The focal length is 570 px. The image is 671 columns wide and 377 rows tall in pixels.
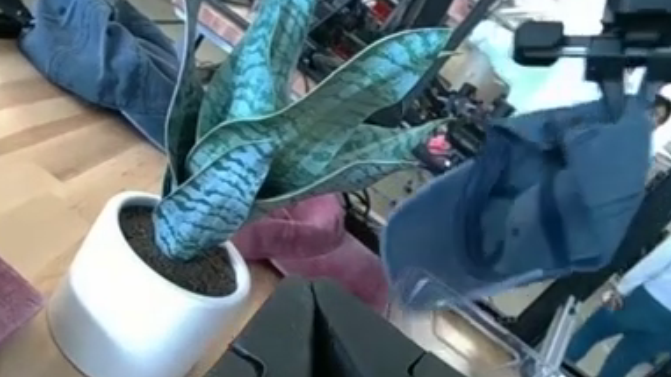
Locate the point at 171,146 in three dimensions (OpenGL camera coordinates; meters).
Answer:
(-0.082, 0.021, -0.278)

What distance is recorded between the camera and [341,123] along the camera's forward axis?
0.259 meters

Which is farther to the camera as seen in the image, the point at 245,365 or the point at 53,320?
the point at 53,320

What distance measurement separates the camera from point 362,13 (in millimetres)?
2371

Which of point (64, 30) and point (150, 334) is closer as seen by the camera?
point (150, 334)

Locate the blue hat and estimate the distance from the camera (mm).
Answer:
(541, 214), 526 mm

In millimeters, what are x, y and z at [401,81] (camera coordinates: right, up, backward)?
(24, 41, -223)

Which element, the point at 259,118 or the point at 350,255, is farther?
the point at 350,255

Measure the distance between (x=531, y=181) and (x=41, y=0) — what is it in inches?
20.26

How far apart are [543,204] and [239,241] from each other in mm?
274

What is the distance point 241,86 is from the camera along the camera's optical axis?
0.290m

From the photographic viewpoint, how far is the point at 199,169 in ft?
0.935

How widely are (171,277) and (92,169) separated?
22.9cm

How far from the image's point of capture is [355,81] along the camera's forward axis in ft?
0.749

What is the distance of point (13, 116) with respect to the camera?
459 millimetres

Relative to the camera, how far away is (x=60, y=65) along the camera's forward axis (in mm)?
544

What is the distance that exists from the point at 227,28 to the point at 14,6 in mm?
1336

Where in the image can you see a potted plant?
(229, 190)

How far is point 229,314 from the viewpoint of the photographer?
1.030 feet
